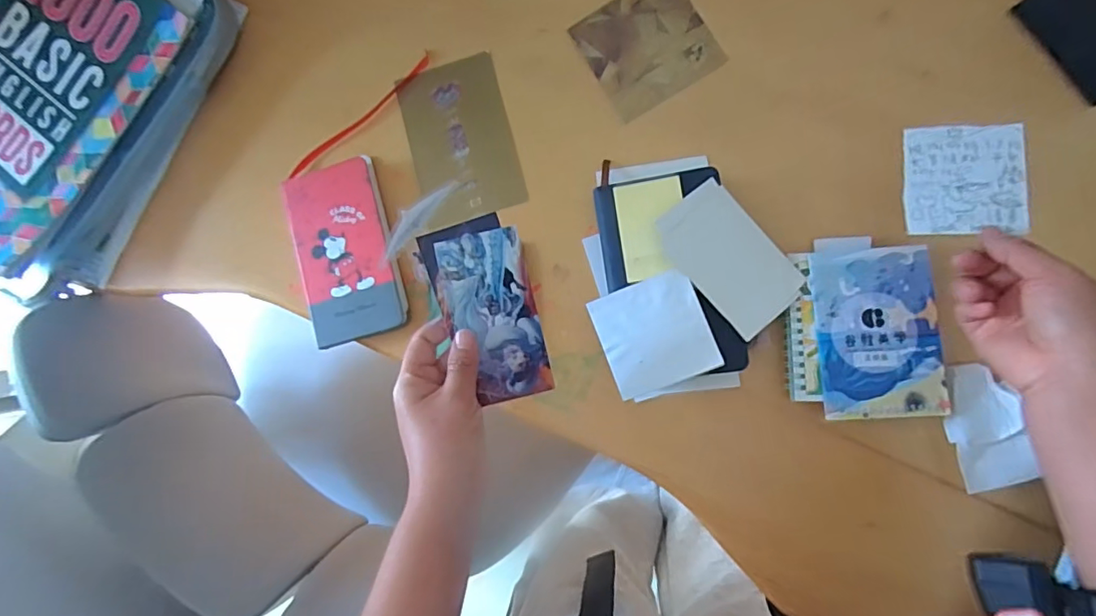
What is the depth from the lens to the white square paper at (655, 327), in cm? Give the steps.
Edges: (603, 353), (704, 314)
Real size across the line of sight ~ 8.1 cm
Size in the image = sqrt((704 - 603)**2 + (353 - 314)**2) = 108 px
Focal length ~ 550 px
Distance from the camera = focal length * real size / size in the image = 550 * 8.1 / 108 = 41.2 cm
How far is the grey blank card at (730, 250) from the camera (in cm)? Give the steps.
Edges: (675, 204), (777, 317)
Real size across the line of sight ~ 11.4 cm
Size in the image = sqrt((777 - 675)**2 + (317 - 204)**2) = 152 px
Distance from the camera = focal length * real size / size in the image = 550 * 11.4 / 152 = 41.2 cm
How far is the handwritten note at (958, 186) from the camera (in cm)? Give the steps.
Edges: (903, 179), (1028, 179)
Real size across the line of sight ~ 8.2 cm
Size in the image = 1028 - 903 = 125 px
Distance from the camera = focal length * real size / size in the image = 550 * 8.2 / 125 = 36.1 cm
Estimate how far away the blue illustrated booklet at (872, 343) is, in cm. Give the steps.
Edges: (872, 248), (891, 418)
Real size across the line of sight ~ 12.7 cm
Size in the image = sqrt((891 - 872)**2 + (418 - 248)**2) = 171 px
Distance from the camera = focal length * real size / size in the image = 550 * 12.7 / 171 = 40.8 cm
